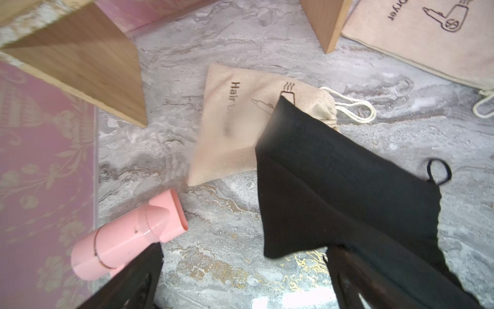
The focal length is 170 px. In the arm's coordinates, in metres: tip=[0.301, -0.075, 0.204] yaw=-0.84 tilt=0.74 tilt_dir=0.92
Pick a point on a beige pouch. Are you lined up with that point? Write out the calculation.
Beige pouch: at (436, 34)
Where the gripper would land if it went straight down: (266, 217)
Error right in the picture ≈ 0.288 m
Error up in the picture ≈ 0.271 m
Picture right, in the arm's axes = (cos(yaw), sin(yaw)) = (cos(-0.84), sin(-0.84)) = (0.667, -0.745)
Picture up, in the arm's axes = (-sin(yaw), cos(yaw)) = (0.745, 0.667)
Move = error right · picture right + error up · picture up = 0.288 · (0.667, -0.745) + 0.271 · (0.745, 0.667) = (0.394, -0.034) m
Target = tip + move = (0.301, -0.075) + (0.394, -0.034) = (0.695, -0.109) m
Distance to move = √(0.394² + (-0.034)²) = 0.395 m
Lined up (within 0.02 m)? 0.395 ≥ 0.02, so no
